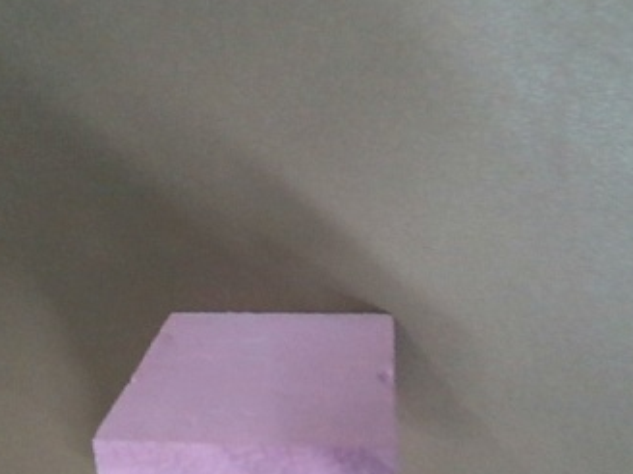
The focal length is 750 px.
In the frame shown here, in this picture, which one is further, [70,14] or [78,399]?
[78,399]

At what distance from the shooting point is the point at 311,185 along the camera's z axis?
18.6 centimetres

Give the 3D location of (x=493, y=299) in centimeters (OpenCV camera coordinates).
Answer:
(4.4, 1.6, 19.1)

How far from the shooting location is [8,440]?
21.4cm

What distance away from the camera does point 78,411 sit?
8.24 inches

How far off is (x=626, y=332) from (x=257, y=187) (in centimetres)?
9.9

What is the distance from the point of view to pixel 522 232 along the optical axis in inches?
7.31

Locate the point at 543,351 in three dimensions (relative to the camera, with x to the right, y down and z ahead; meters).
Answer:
(0.058, 0.030, 0.195)

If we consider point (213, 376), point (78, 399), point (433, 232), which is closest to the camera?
point (213, 376)

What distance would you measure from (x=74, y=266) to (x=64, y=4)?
0.07 m

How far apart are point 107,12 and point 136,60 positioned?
13mm

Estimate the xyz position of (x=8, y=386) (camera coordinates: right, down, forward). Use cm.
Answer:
(-9.0, 4.3, 20.9)

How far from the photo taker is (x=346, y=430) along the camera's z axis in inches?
5.58

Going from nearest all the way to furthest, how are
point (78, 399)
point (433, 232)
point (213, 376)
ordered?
point (213, 376), point (433, 232), point (78, 399)

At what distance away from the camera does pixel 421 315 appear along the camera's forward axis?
19.4cm

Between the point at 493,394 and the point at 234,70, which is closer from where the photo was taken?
the point at 234,70

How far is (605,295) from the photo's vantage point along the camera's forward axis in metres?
0.19

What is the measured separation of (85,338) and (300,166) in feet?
0.25

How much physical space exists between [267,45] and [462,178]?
0.183ft

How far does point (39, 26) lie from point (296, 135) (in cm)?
6.8

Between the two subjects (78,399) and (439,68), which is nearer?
(439,68)

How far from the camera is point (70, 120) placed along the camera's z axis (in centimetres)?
18.5

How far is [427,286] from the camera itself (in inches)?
7.54
